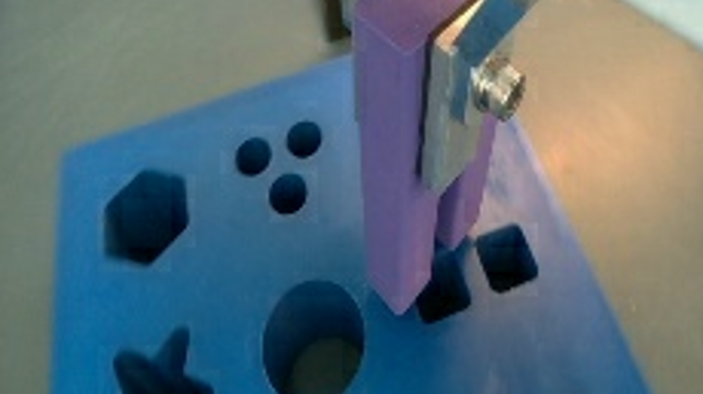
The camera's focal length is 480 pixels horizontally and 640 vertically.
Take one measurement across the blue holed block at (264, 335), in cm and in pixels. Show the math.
Actual size: about 23.8 cm
Edges: (56, 335), (618, 335)
Size in pixels = 618 - 56 = 562 px
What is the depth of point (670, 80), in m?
0.322
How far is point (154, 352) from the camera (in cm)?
19.9
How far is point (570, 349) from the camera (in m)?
0.195
